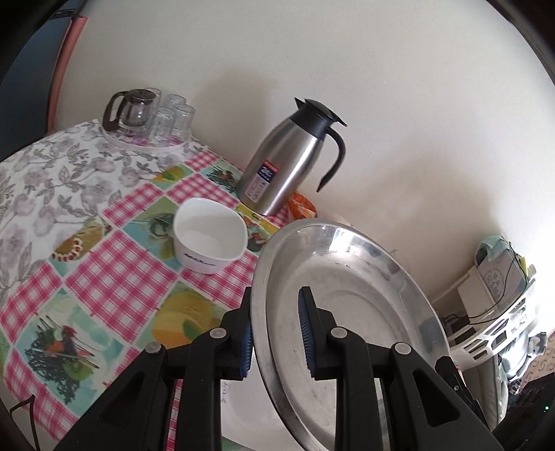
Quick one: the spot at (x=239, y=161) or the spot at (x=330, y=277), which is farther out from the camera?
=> the spot at (x=239, y=161)
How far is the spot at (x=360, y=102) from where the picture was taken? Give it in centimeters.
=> about 44 centimetres
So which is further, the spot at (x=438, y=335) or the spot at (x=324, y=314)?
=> the spot at (x=438, y=335)
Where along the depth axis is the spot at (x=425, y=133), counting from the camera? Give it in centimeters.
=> about 42 centimetres
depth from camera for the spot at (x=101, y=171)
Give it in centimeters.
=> about 29 centimetres
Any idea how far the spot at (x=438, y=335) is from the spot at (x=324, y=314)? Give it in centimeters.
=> about 19 centimetres
